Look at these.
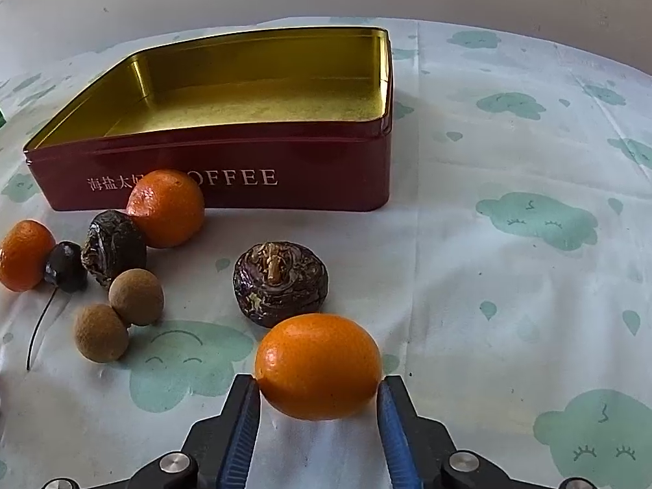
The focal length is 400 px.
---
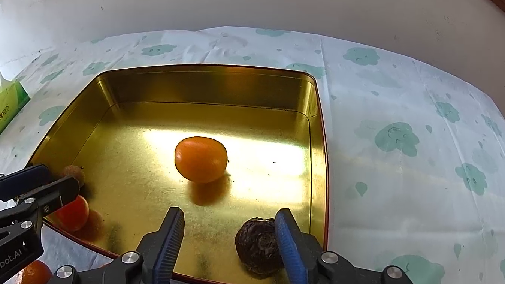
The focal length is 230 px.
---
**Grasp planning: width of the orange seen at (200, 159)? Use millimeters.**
41 millimeters

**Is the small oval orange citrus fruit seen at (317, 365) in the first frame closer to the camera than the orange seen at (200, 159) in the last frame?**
yep

